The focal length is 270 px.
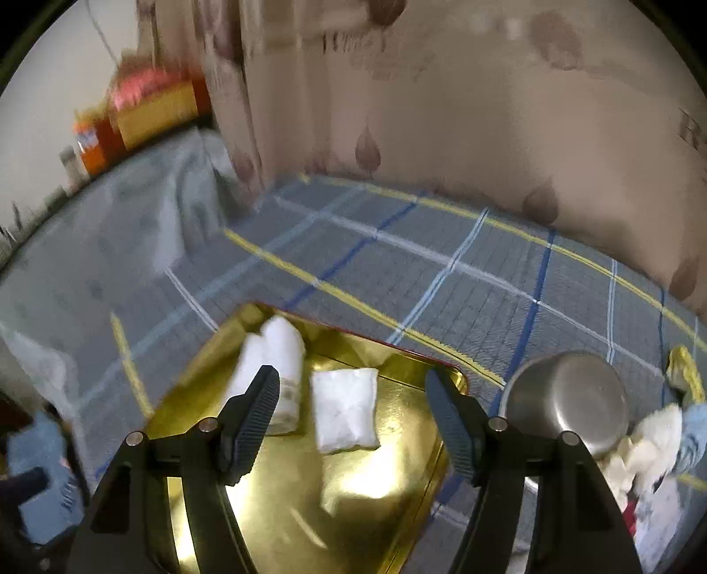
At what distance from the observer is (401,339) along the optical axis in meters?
0.224

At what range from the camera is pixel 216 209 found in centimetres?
70.6

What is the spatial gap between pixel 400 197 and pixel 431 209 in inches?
2.32

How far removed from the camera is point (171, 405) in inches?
5.84

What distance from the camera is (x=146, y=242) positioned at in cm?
58.4

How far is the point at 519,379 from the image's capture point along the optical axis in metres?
0.182

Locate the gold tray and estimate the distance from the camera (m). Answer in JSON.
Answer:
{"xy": [274, 508], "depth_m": 0.134}

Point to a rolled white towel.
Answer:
(283,367)

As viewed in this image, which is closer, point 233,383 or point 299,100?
point 233,383

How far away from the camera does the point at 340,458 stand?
0.519 feet

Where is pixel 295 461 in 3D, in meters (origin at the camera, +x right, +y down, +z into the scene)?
(-0.038, 0.109, 0.158)

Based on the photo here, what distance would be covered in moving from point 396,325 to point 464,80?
0.972ft

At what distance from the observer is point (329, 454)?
0.528 feet

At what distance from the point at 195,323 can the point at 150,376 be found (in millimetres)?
78

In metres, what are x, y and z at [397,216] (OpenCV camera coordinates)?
(0.062, -0.114, 0.358)

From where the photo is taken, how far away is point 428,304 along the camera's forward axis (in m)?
0.247

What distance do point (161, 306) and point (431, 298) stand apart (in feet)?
1.033

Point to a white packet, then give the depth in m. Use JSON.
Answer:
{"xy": [347, 409], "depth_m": 0.167}

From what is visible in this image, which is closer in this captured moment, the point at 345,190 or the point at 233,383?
the point at 233,383

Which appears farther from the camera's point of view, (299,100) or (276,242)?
(299,100)
